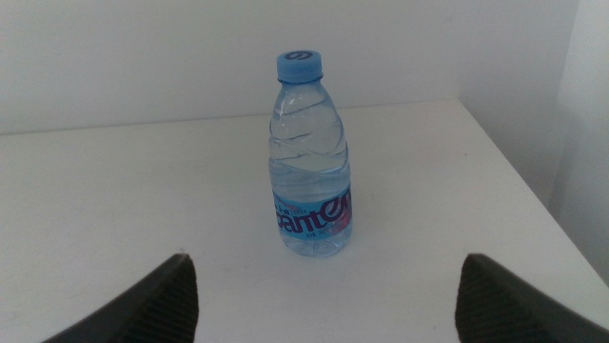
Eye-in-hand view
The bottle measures 6.0 cm across.
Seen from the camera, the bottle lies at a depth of 32.1 cm.
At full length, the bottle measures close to 16.5 cm.
